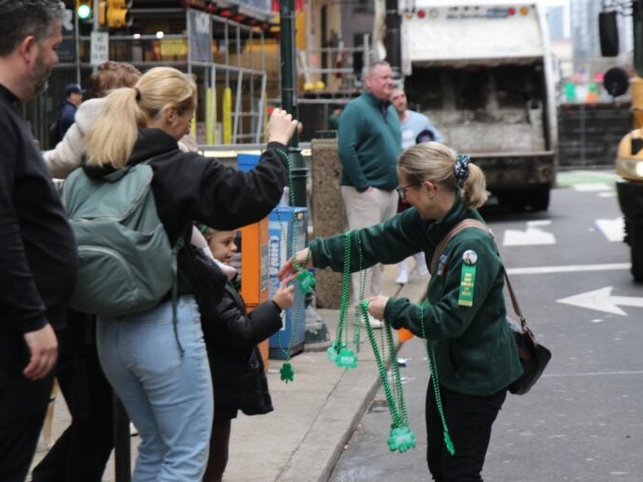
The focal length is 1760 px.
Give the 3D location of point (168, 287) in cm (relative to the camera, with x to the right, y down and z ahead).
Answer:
(-47, 14, 545)

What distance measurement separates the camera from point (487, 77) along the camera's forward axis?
92.6 ft

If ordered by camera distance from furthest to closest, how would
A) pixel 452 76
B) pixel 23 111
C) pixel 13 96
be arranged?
pixel 452 76
pixel 23 111
pixel 13 96

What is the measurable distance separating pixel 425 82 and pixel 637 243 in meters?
11.9

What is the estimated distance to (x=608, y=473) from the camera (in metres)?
8.26

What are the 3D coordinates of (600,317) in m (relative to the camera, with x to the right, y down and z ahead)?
(2.30, 0.63, 14.56)

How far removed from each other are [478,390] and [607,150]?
175ft

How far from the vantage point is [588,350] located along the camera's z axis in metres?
12.6

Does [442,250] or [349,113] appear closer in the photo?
[442,250]

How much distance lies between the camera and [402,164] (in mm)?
6323

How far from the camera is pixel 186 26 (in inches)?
1047

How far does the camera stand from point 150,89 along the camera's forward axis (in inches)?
222

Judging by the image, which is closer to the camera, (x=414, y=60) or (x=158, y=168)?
(x=158, y=168)

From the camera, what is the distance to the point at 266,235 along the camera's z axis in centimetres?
1134

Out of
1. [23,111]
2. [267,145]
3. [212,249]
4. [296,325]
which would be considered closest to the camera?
[267,145]

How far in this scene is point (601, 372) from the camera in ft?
37.9

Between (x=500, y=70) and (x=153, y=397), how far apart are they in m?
23.1

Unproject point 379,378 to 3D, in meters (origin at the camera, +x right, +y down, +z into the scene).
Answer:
(0.37, 0.87, 11.06)

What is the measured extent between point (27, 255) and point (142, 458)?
4.23 feet

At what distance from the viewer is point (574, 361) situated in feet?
39.8

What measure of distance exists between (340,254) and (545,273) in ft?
40.7

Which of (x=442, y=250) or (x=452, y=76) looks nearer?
(x=442, y=250)

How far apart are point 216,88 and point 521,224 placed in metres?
6.00
